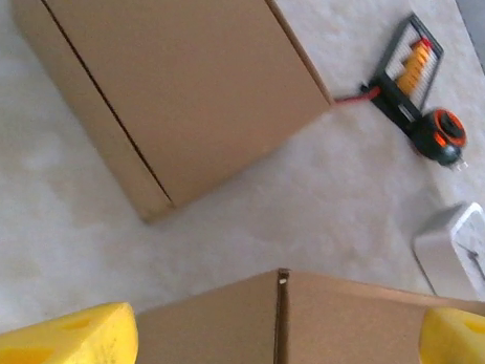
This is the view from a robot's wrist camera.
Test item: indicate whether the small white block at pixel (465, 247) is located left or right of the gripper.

right

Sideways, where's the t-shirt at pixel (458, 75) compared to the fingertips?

no t-shirt in view

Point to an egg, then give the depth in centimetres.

not in the image

